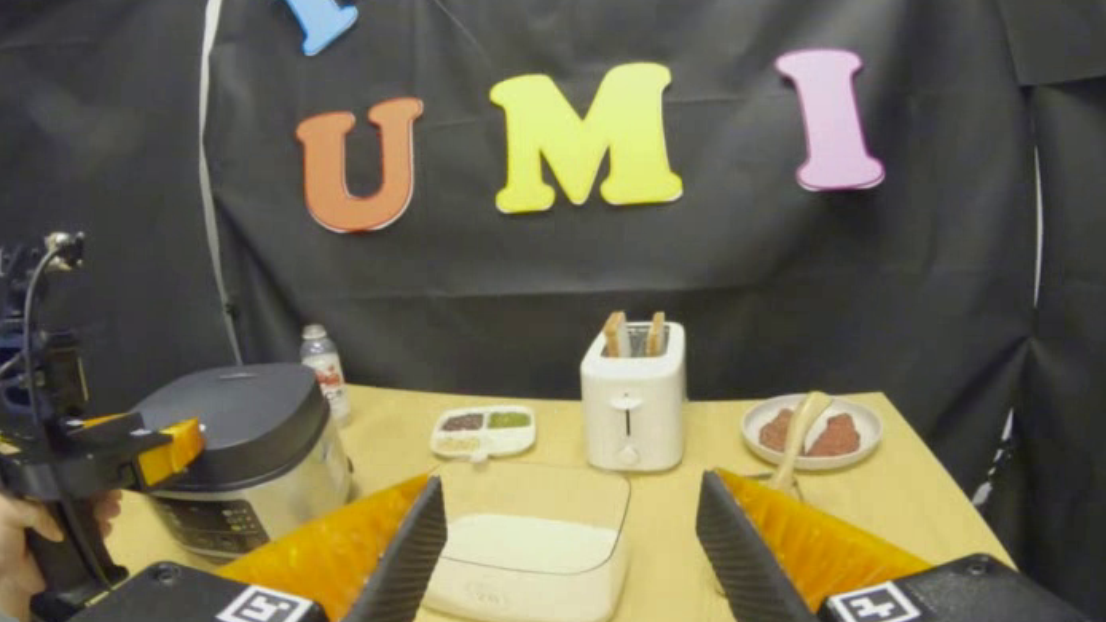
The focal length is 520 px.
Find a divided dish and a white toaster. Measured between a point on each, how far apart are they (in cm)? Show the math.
Divided dish: pixel (485, 431), depth ≈ 75.8 cm
White toaster: pixel (633, 413), depth ≈ 60.1 cm
Gap in the image plane ≈ 21.9 cm
Depth gap = 75.8 - 60.1 = 15.7 cm
Straight-line distance = √(gap in the image plane² + depth gap²) = √(21.9² + 15.7²) = 26.9 cm
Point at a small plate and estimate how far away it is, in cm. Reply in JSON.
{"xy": [821, 440], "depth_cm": 61.1}
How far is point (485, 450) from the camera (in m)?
0.695
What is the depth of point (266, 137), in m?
1.020
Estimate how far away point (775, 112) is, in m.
0.837
